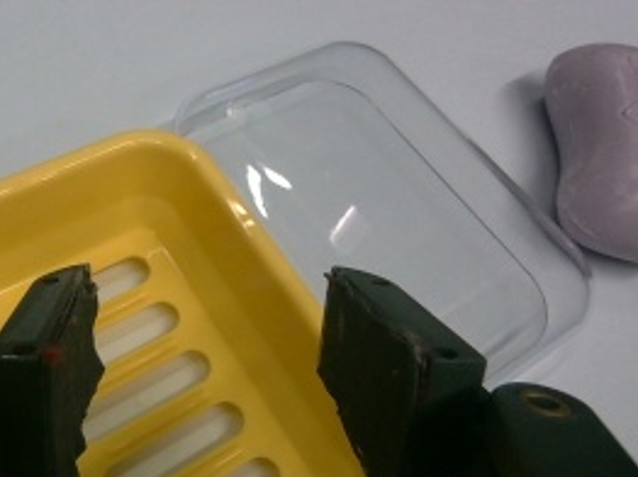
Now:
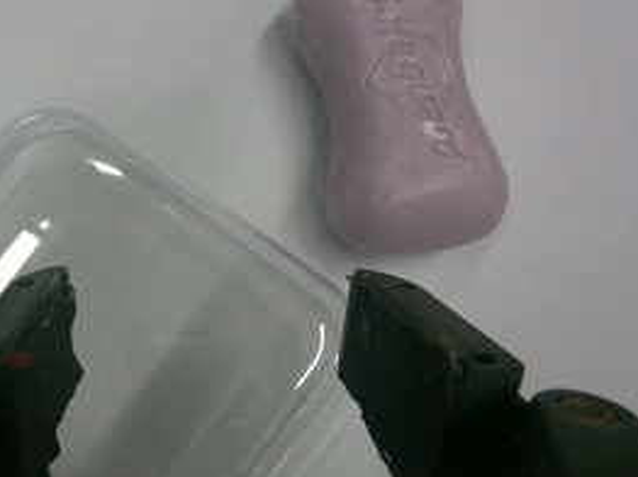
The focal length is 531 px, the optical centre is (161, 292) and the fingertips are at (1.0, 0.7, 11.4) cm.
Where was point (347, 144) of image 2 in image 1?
[594, 151]
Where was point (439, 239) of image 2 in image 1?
out of view
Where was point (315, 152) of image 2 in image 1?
[546, 167]
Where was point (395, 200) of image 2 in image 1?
out of view
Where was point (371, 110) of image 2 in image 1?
[624, 130]
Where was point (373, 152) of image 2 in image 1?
[623, 156]
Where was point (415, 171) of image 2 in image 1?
out of view
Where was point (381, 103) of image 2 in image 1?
[633, 128]
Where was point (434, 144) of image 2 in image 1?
out of view
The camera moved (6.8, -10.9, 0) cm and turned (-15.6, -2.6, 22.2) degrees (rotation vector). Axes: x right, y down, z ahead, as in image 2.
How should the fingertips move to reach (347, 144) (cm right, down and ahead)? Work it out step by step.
Match in image 1: (594, 151)
Lens distortion: small
With the camera's turn undone = (594, 151) rotated by (15.6, 2.6, -22.2) degrees = (581, -232)
Disparity in y = -232 − 144 = -376 px
Pixels from centre = -232 − 292 = -524 px
Depth = (focal length × move down − pixels from centre × move ahead) ÷ disparity = (531 × (-10.9) − (-524) × 0) ÷ (-376) = (-5787.9 − 0) ÷ (-376) = -5787.9 ÷ (-376) = 15.4 cm
Right of the camera = (x − centre x) × depth ÷ focal length = (347 − 161) × 15.4 ÷ 531 = 5.4 cm
Down from the camera = (y − centre y) × depth ÷ focal length = (144 − 292) × 15.4 ÷ 531 = -4.3 cm
Offset = (right, down, depth) − fingertips = (5.4, -4.3, 15.4) − (1.0, 0.7, 11.4) = (4.4, -5.0, 4.0) cm
Between the fingers? no
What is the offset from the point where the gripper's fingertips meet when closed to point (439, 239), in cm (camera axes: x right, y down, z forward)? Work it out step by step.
Match in image 1: out of view, so can't triangulate
Depth ≈ 14.9 cm
Right of the camera = (x − centre x) × depth ÷ focal length = (439 − 161) × 14.9 ÷ 531 = 7.8 cm
Down from the camera = (y − centre y) × depth ÷ focal length = (239 − 292) × 14.9 ÷ 531 = -1.5 cm
Offset = (right, down, depth) − fingertips = (7.8, -1.5, 14.9) − (1.0, 0.7, 11.4) = (6.8, -2.2, 3.5) cm
Between the fingers? no
